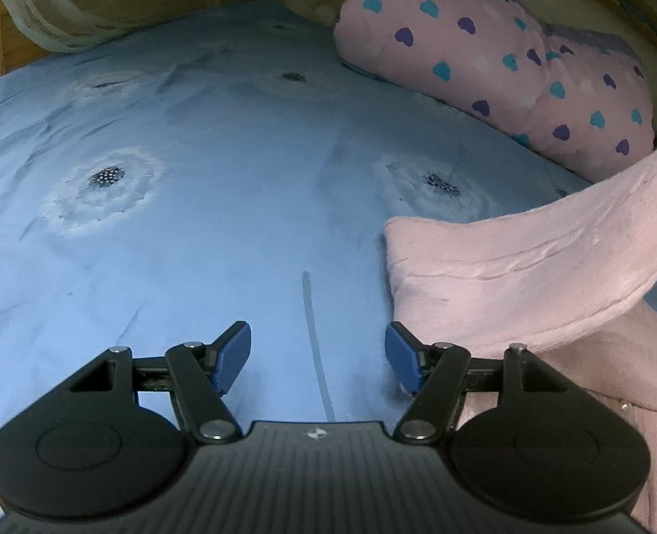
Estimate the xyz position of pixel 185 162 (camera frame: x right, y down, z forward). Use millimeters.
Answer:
(-152, -110, 327)

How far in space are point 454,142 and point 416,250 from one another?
377 mm

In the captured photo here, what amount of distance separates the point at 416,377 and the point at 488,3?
0.843 metres

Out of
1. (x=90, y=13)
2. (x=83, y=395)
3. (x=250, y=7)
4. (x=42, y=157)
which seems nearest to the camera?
(x=83, y=395)

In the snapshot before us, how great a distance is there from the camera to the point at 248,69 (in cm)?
58.3

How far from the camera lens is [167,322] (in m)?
0.205

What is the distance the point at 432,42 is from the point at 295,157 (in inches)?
19.08

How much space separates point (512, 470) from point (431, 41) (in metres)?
0.765

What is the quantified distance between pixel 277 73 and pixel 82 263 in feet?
1.791

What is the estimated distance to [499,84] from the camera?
58.2 centimetres

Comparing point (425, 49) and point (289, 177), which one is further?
point (425, 49)

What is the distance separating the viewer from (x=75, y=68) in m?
0.436

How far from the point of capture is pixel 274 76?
1.902ft

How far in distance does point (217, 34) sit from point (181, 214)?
2.525 feet

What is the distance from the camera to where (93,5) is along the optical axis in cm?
43.0

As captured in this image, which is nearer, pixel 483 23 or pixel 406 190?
pixel 406 190

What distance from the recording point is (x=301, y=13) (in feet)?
3.723

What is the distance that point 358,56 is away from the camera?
687mm

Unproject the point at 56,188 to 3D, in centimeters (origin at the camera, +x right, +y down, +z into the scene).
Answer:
(-27.7, -7.6, 25.8)

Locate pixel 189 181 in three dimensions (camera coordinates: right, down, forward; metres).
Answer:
(-0.137, -0.084, 0.309)

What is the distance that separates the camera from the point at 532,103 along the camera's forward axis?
0.577m

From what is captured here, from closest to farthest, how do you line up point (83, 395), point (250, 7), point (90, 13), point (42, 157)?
point (83, 395), point (42, 157), point (90, 13), point (250, 7)

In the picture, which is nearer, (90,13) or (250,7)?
(90,13)
